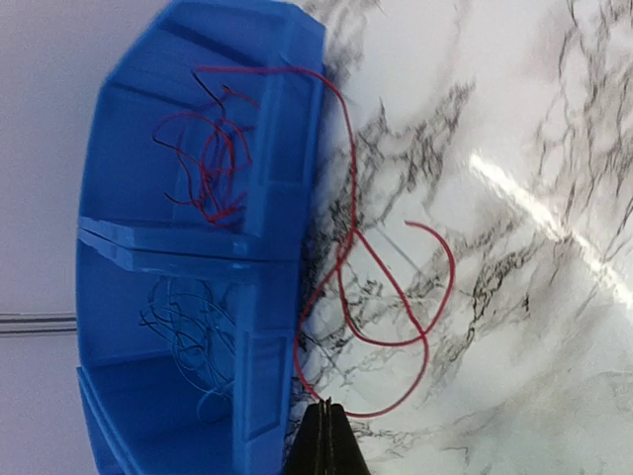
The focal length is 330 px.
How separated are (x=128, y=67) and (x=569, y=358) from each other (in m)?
0.357

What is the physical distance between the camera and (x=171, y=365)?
317 mm

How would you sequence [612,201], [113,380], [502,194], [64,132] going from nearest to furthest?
[612,201], [502,194], [113,380], [64,132]

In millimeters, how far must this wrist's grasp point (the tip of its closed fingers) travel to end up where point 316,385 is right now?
126

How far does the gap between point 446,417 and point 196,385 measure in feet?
0.764

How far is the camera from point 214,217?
287 mm

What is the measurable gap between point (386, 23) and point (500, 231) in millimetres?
151

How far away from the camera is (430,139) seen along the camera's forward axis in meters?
0.166

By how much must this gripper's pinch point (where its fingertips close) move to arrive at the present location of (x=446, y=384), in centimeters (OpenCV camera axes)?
(6.3, 1.9, 6.2)

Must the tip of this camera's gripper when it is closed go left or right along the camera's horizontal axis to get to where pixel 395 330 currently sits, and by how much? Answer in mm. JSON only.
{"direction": "right", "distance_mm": 39}

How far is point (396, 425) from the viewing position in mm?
171

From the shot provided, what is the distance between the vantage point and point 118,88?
0.867ft

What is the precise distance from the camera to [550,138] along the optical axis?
125 millimetres

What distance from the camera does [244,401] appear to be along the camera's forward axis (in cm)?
17.6

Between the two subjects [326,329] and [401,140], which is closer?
[401,140]

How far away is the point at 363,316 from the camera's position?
7.49 inches

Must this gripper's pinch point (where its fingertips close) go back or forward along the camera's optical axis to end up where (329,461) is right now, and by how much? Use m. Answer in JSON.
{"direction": "back", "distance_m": 0.025}

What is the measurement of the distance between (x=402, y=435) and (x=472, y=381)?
56 millimetres

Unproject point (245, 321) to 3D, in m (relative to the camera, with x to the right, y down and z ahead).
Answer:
(-0.041, 0.041, 0.173)

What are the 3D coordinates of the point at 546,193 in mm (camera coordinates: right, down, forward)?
(102, -23, 127)

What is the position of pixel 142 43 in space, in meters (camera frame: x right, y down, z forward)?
(-0.129, -0.144, 0.186)

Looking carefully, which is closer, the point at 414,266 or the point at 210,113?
the point at 414,266

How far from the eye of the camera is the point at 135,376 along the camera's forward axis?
27.9 centimetres

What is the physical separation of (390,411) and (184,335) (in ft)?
0.778

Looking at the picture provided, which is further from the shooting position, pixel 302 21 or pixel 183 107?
pixel 183 107

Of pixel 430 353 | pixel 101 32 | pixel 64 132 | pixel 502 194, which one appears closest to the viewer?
pixel 502 194

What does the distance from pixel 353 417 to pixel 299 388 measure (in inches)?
1.88
